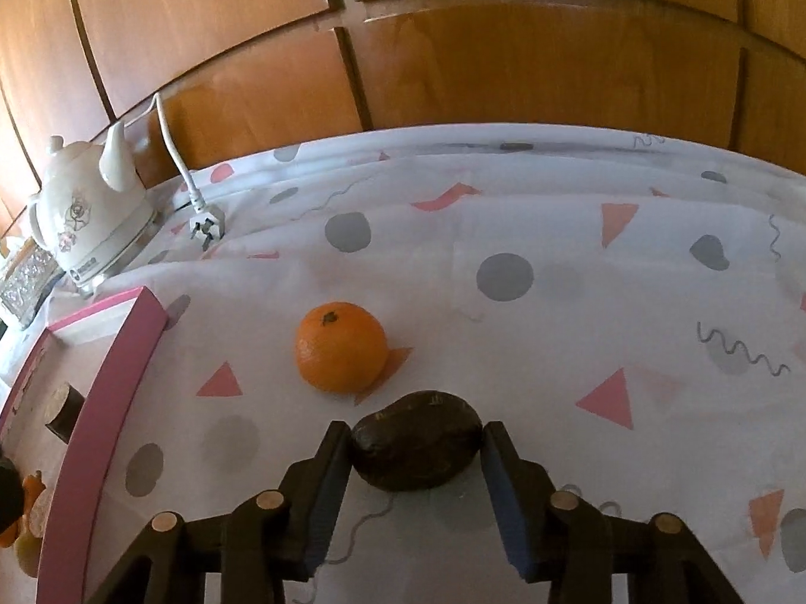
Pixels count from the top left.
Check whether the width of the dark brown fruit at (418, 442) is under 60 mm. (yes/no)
Yes
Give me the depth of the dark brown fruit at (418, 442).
0.103 m
